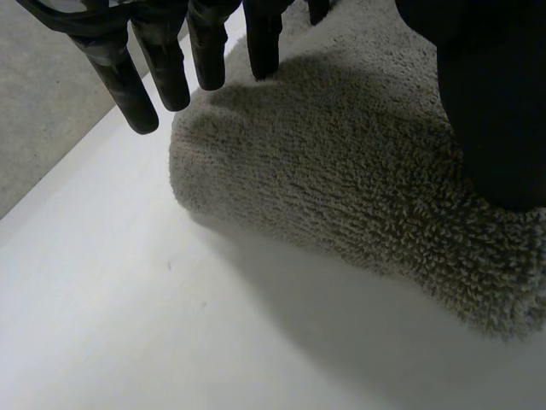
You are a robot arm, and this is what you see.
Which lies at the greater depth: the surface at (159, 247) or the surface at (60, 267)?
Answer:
The surface at (60, 267)
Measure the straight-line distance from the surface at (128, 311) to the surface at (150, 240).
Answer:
Approx. 5.4 cm
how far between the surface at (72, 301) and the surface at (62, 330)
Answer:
Approx. 2.3 cm
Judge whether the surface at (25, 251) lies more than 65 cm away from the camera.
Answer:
No
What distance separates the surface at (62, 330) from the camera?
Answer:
Approx. 23.3 cm
